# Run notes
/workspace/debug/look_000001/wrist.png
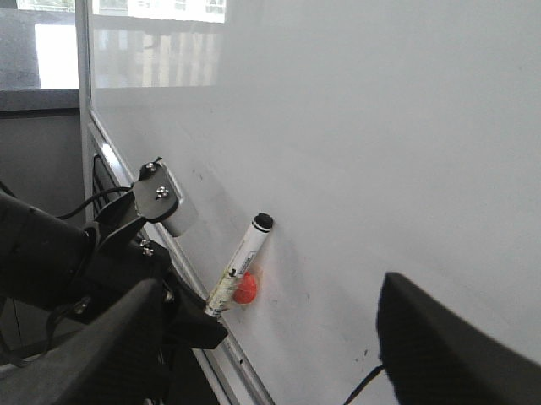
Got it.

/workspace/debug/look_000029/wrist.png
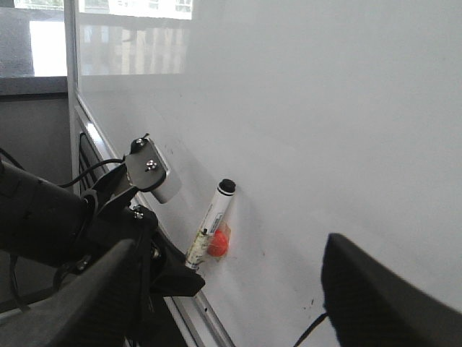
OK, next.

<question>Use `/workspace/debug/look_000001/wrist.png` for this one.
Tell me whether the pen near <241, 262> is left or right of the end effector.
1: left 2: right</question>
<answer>1</answer>
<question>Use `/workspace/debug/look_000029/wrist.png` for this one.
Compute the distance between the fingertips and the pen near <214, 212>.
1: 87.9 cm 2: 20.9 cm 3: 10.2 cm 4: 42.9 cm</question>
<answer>2</answer>
